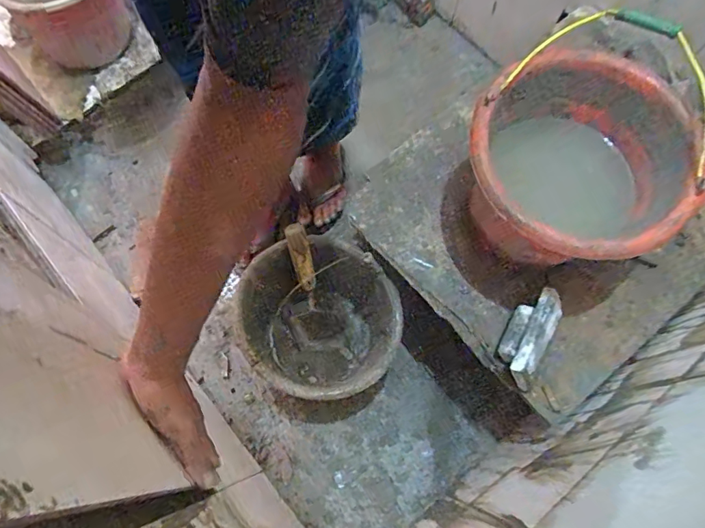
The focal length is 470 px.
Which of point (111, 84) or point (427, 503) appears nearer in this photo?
point (427, 503)

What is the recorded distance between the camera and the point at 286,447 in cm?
86.6

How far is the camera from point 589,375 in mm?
771

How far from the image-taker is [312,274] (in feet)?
2.670

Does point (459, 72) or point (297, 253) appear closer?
point (297, 253)

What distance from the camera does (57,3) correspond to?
1.014 metres

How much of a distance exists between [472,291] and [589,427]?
245 millimetres

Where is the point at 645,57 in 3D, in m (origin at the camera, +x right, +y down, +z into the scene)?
(0.473, -0.331, 0.843)

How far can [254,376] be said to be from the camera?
3.004 ft

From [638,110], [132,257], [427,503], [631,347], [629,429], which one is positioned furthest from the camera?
[132,257]

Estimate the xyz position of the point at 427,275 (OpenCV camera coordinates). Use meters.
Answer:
(0.114, 0.023, 0.756)

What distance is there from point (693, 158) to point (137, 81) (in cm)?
106.3

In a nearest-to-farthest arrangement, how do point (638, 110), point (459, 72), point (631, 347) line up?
point (638, 110)
point (631, 347)
point (459, 72)

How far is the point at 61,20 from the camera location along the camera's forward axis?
1.051 meters

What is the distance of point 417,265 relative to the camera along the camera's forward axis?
763 mm

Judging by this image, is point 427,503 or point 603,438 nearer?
point 603,438

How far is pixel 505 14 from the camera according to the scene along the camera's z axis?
114.8 centimetres

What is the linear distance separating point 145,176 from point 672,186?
1.004 metres

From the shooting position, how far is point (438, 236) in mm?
788

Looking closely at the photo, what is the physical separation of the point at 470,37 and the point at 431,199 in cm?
62.6

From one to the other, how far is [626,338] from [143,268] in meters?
0.930

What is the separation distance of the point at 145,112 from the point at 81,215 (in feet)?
0.925

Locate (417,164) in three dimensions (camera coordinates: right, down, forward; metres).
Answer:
(0.107, -0.166, 0.844)
